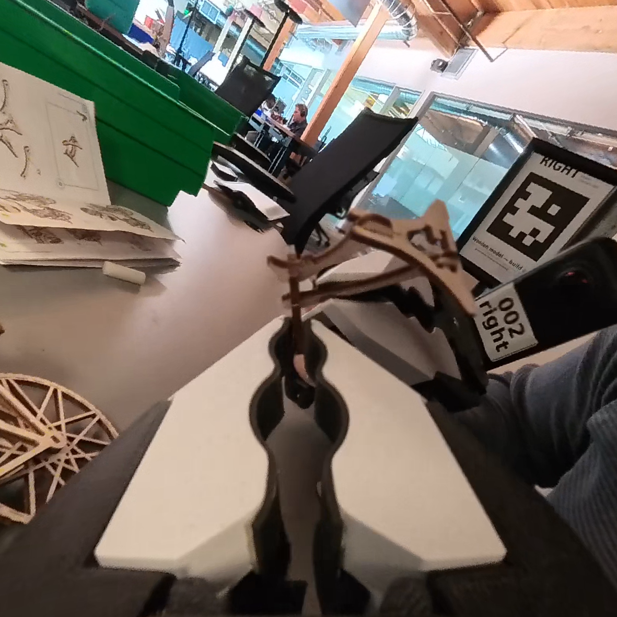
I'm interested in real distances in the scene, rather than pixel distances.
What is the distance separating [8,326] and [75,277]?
0.248 ft

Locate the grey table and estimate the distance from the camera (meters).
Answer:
(128, 329), 0.254 meters

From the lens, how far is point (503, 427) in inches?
13.42

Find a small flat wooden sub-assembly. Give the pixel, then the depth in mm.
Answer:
(414, 254), 124 mm

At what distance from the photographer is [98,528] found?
63 mm

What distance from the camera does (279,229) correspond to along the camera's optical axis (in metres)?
0.774

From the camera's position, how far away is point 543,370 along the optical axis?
0.352 metres

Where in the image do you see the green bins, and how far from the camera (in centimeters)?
(20, 42), 37.8 centimeters

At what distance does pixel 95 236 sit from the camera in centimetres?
31.3

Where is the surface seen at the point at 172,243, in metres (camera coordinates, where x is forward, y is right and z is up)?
(0.419, -0.131, 0.059)

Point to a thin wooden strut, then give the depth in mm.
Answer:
[298, 340], 132 mm

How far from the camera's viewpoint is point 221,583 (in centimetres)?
6.2

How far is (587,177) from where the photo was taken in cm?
92.1

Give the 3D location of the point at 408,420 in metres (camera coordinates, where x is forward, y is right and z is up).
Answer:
(0.088, 0.021, -0.025)

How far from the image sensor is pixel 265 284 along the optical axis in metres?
0.479

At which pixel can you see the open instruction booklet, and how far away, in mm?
(3, 166), 310 mm
